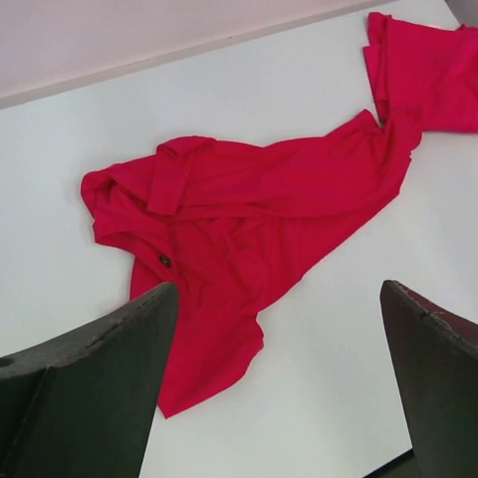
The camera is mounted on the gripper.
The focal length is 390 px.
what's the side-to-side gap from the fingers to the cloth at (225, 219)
8.2 cm left or so.
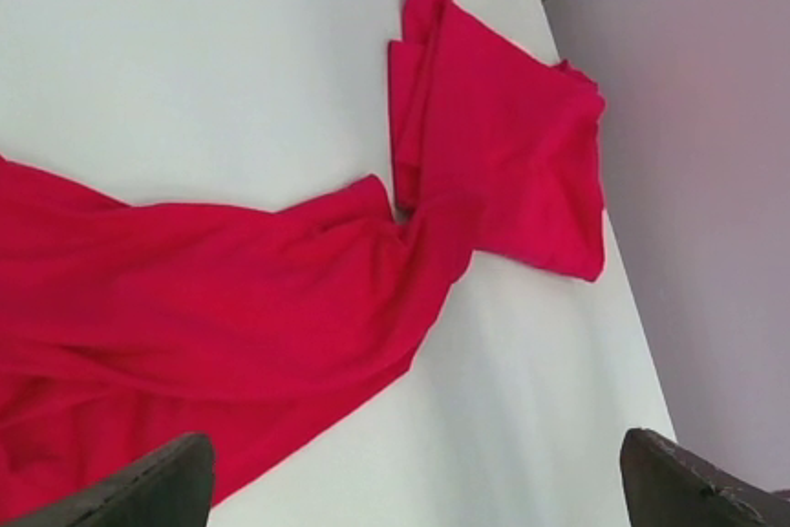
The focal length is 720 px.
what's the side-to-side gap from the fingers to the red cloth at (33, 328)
22.1 cm left or so.
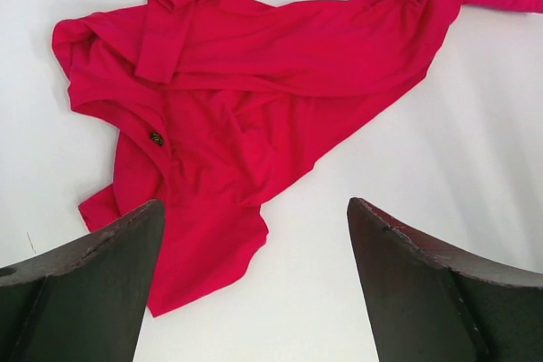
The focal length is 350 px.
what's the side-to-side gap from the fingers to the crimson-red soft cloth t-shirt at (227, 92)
3.7 cm left or so.
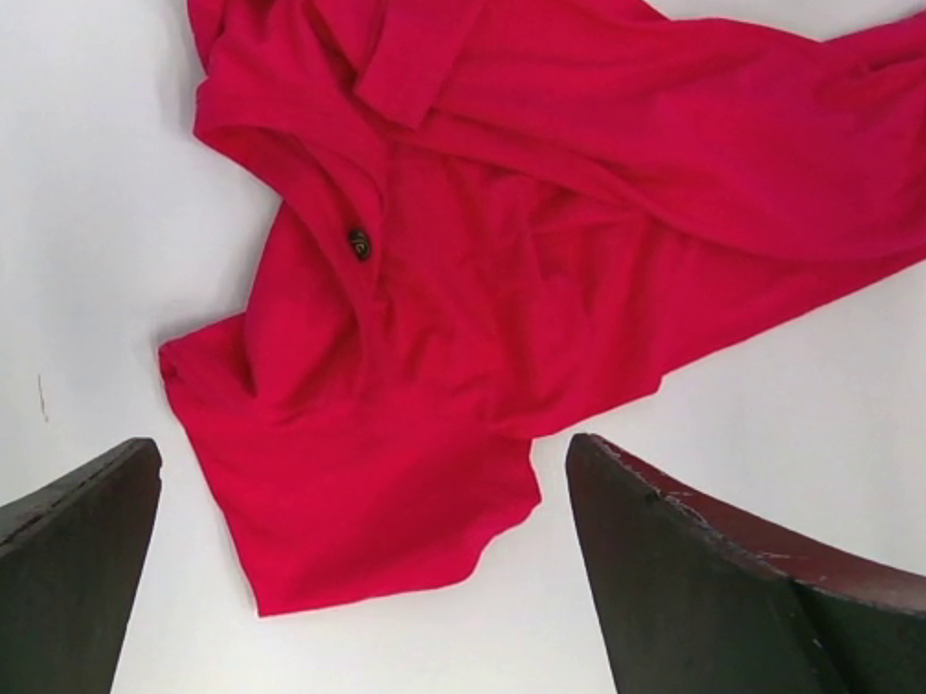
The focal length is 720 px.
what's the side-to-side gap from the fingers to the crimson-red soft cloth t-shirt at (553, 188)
10.8 cm right or so.
